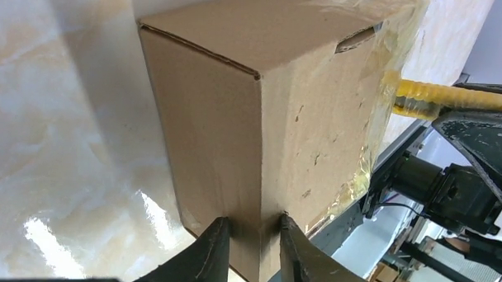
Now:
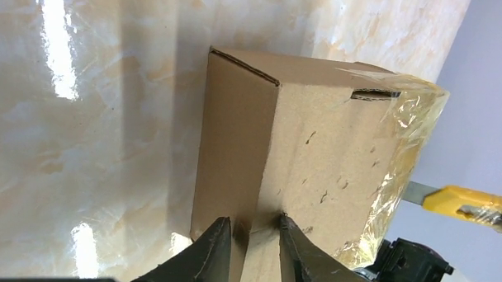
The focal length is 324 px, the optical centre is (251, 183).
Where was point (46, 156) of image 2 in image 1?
out of view
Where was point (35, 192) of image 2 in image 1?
out of view
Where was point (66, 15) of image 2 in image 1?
out of view
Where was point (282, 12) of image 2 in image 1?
out of view
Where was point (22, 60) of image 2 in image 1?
out of view
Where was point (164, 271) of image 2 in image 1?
on the gripper
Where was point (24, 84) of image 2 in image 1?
out of view
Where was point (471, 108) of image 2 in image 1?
out of view
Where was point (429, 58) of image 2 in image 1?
out of view
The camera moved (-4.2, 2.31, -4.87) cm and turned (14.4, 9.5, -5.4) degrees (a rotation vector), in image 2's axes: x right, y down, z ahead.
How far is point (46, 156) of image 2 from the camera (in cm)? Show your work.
Same point in image 1: out of view, so can't triangulate
Depth by eye ≈ 11.2 cm
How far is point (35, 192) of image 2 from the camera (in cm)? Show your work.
Same point in image 1: out of view, so can't triangulate
Depth by eye ≈ 11.4 cm
